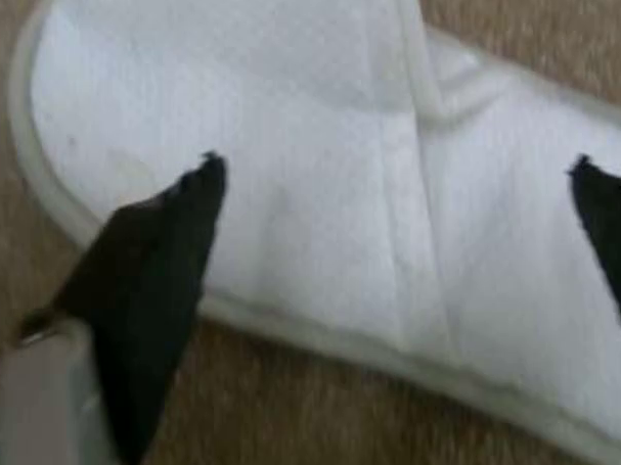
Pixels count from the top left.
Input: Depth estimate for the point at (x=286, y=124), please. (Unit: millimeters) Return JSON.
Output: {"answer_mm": 158}
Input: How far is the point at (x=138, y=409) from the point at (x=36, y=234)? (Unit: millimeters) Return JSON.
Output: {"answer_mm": 123}
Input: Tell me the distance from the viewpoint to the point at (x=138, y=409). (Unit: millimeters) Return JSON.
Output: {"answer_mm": 85}
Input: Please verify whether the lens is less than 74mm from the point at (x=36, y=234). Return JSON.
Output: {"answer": false}
